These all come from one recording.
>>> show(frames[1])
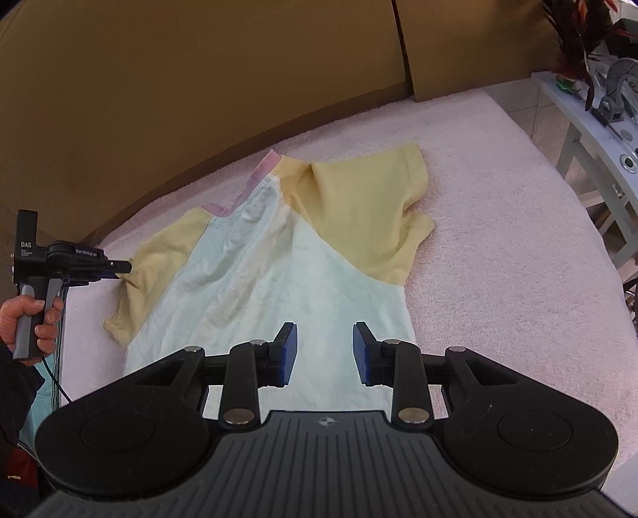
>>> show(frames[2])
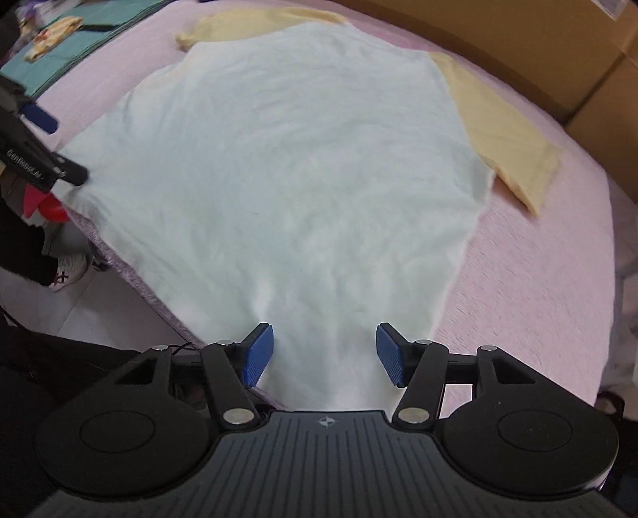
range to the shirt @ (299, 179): 19.3 cm
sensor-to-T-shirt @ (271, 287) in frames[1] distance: 27.0 cm
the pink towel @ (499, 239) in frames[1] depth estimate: 24.4 cm
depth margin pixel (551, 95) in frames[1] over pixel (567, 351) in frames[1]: 8.3 cm
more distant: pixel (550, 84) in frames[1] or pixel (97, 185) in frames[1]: Pixel (97, 185) in frames[1]
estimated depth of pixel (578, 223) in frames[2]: 26.4 cm
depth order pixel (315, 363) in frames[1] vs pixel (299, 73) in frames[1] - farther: Pixel (299, 73) in frames[1]
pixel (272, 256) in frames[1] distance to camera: 28.2 cm
